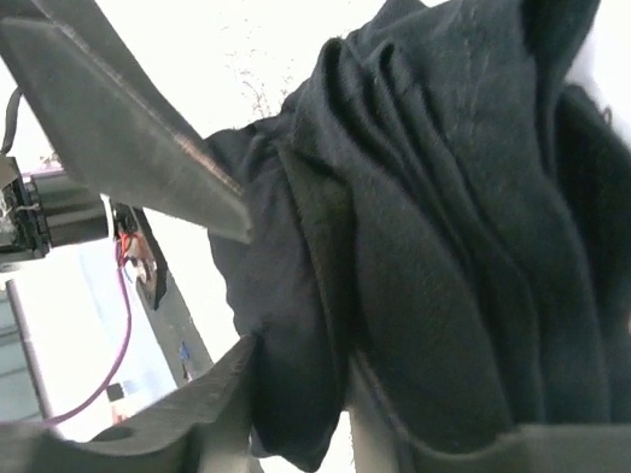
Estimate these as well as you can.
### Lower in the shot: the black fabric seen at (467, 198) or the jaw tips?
the jaw tips

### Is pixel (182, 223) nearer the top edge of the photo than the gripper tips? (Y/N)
Y

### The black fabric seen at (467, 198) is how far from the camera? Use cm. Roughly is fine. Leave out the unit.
8

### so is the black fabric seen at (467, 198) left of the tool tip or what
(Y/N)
N

